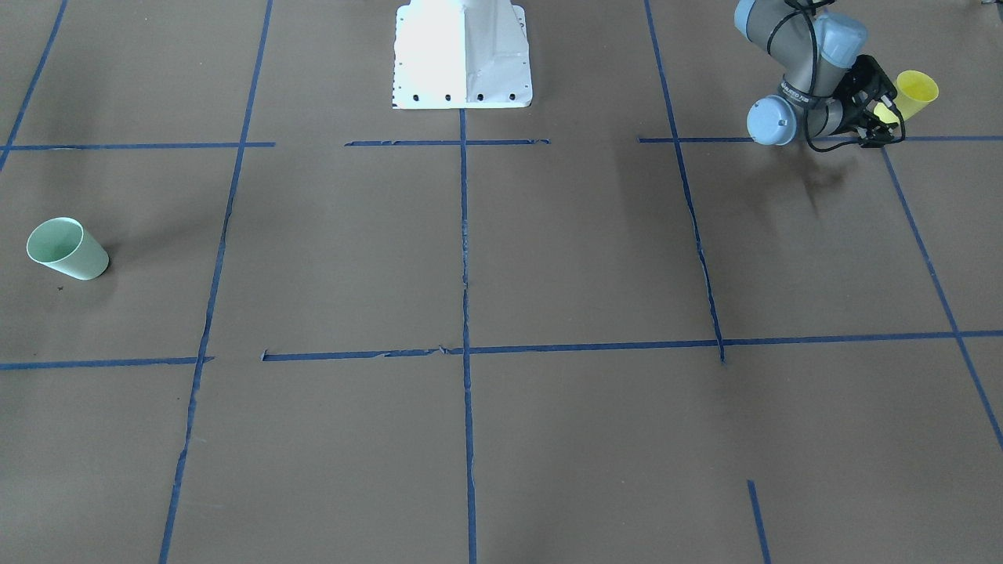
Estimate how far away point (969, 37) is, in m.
1.184
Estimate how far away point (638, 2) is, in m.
1.176
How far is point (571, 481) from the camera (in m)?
0.764
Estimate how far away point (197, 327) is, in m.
0.837
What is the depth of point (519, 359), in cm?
83.5
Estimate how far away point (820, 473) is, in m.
0.782
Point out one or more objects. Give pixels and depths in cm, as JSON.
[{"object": "green plastic cup", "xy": [61, 244], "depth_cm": 83.3}]
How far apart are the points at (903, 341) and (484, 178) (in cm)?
74.0
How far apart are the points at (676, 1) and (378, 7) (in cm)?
63.9
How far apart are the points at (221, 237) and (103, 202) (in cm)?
22.0
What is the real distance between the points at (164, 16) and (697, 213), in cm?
110.8
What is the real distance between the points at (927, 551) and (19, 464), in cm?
125.6
